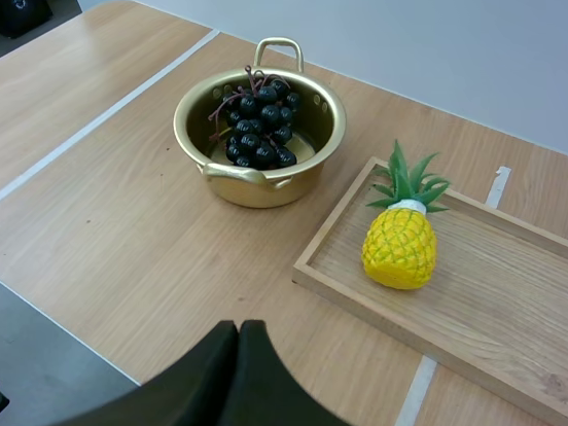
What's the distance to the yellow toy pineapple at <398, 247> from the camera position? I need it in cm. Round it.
Somewhere near 30 centimetres.
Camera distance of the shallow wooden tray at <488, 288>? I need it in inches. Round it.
I'd say 14 inches.
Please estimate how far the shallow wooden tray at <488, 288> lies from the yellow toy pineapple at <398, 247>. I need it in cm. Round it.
They're about 11 centimetres apart.
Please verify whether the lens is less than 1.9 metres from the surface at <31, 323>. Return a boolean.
True
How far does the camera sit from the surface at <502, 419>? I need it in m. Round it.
The surface at <502, 419> sits about 0.29 metres away.
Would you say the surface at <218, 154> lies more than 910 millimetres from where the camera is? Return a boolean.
False
